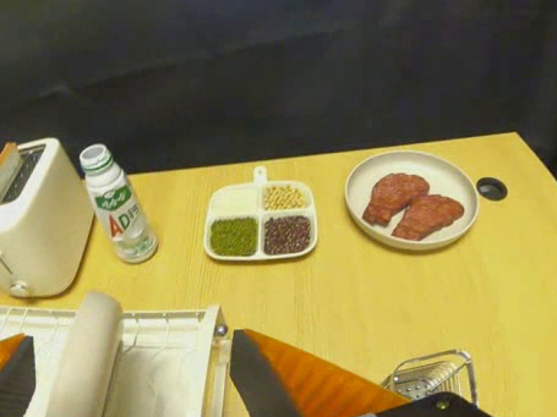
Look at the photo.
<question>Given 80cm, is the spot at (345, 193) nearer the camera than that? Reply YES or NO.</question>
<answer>YES</answer>
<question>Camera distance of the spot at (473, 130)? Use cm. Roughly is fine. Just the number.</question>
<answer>91</answer>
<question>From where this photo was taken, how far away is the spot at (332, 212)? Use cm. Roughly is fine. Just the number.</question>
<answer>62</answer>
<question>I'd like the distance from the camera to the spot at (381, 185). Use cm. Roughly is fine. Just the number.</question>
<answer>62</answer>
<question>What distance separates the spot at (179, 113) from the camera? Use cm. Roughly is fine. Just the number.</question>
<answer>76</answer>
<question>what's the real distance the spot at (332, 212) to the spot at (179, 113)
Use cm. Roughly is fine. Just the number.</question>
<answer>39</answer>
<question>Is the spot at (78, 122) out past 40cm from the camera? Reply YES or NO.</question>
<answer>YES</answer>
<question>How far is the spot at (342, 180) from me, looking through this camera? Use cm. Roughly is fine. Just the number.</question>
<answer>68</answer>
